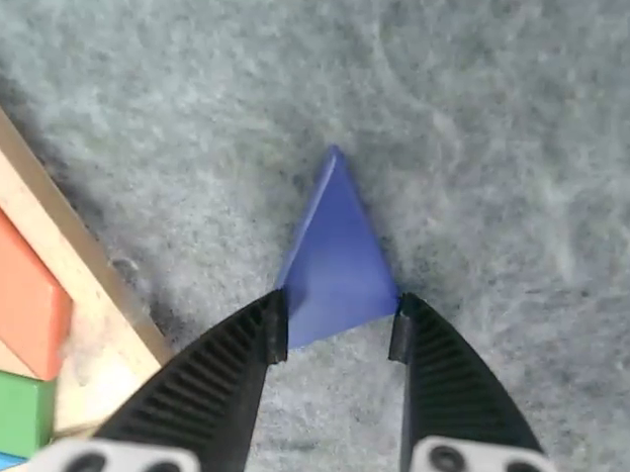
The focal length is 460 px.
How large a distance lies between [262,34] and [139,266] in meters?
0.07

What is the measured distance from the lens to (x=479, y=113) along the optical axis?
0.345 feet

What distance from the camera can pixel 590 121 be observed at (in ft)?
0.34

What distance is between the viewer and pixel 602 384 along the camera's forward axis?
13.8cm

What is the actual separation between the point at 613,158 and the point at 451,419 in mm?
72

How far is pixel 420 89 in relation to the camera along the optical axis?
0.10m

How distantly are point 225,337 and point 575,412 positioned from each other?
0.11 m

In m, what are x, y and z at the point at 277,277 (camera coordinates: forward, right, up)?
(0.126, -0.010, -0.011)

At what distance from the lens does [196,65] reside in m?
0.10

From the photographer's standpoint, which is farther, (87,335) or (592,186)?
(87,335)

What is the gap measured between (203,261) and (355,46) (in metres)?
0.07

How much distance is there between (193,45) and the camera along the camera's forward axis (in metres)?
0.10

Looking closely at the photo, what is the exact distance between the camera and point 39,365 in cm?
13.0

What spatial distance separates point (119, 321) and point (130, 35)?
0.07 m

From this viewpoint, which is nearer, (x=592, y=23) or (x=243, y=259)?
(x=592, y=23)

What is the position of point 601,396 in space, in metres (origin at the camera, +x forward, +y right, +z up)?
(0.140, 0.086, -0.048)

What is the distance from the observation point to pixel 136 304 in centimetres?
12.9

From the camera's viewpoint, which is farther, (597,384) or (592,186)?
(597,384)

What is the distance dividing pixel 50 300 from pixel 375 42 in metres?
0.10

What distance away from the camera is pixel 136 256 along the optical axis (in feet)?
0.41

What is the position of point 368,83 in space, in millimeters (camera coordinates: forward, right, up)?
(103, 12, 34)
